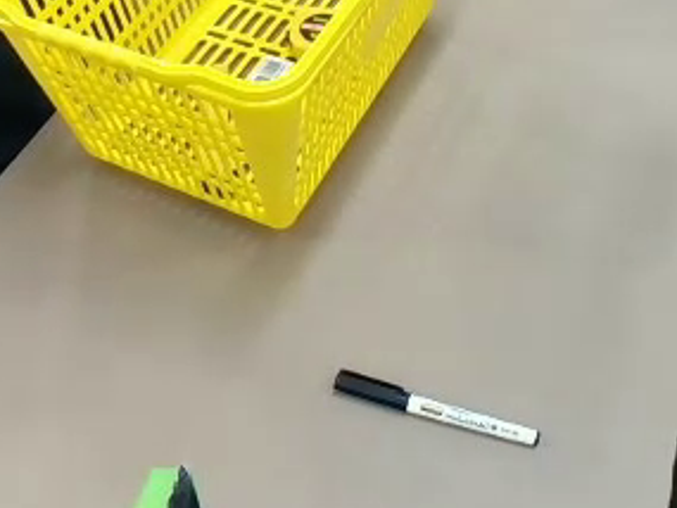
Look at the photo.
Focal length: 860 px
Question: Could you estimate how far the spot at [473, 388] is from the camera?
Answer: 56 centimeters

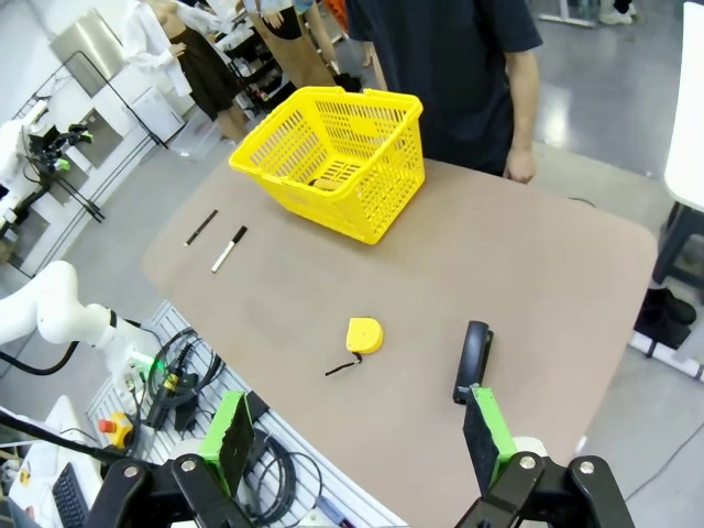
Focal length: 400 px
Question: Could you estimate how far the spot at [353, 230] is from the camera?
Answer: 73 centimeters

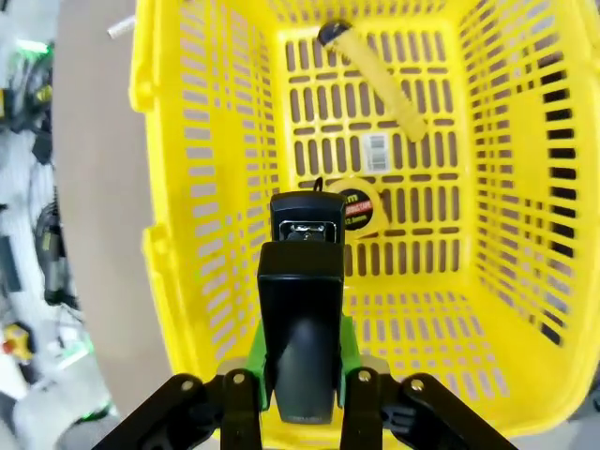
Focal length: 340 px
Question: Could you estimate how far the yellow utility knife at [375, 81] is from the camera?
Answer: 29 centimeters

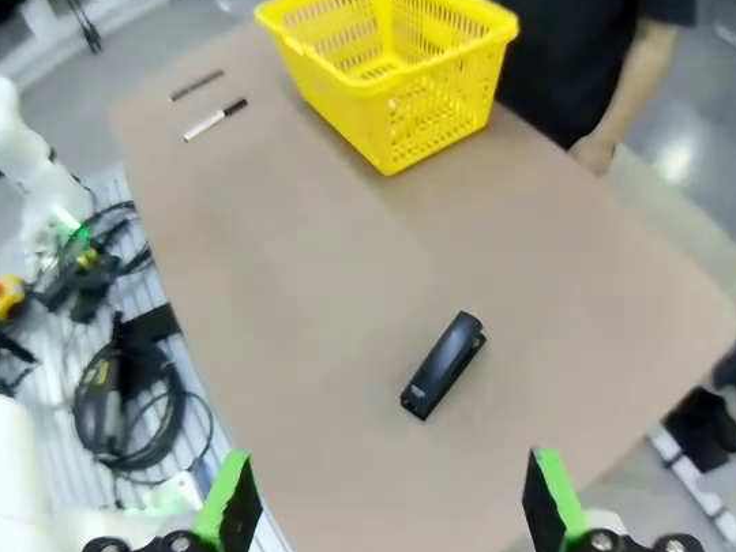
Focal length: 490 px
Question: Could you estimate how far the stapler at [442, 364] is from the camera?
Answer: 49 centimeters

